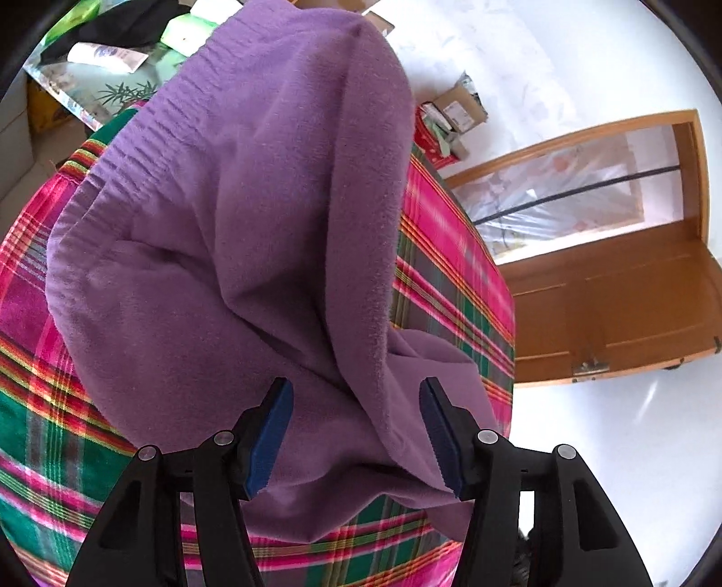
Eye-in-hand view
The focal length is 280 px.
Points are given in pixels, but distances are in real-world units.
| the spot at x=497, y=456 / the spot at x=586, y=316 distance | 1.475 meters. |
| direct distance the spot at x=480, y=325–the spot at x=510, y=311 | 0.236 meters. |
| the spot at x=455, y=148 to the spot at x=448, y=153 straight line | 0.061 meters. |
| the spot at x=455, y=148 depth (from camera) | 0.939 meters. |
| more distant of the spot at x=586, y=316 / the spot at x=480, y=325 | The spot at x=586, y=316. |
| the spot at x=533, y=221 depth (from camera) | 1.499 meters. |
